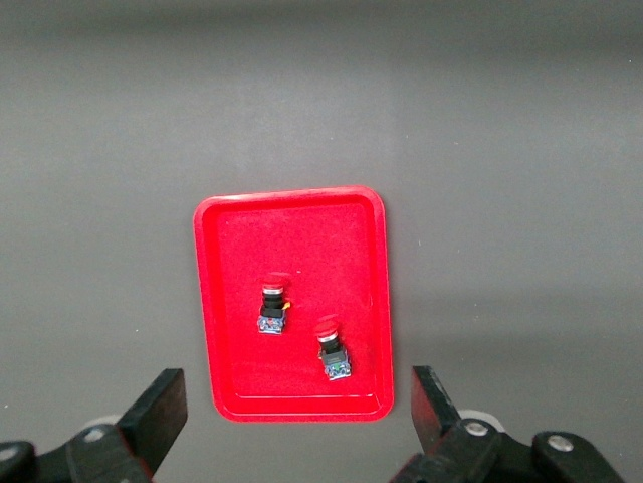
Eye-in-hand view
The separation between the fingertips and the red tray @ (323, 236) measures 40 centimetres.
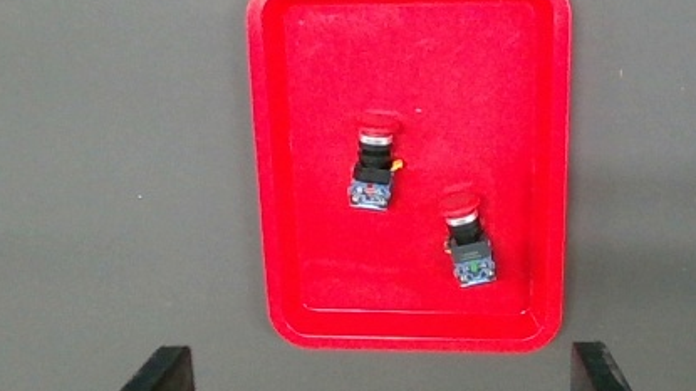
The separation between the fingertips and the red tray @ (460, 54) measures 42 centimetres.
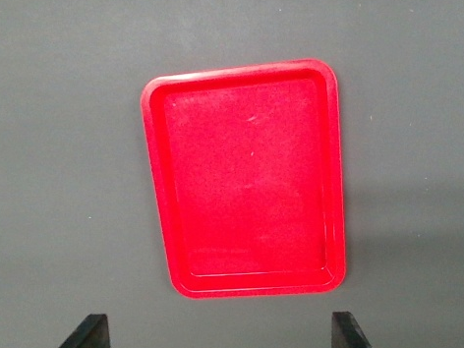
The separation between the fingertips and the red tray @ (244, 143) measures 41 centimetres.
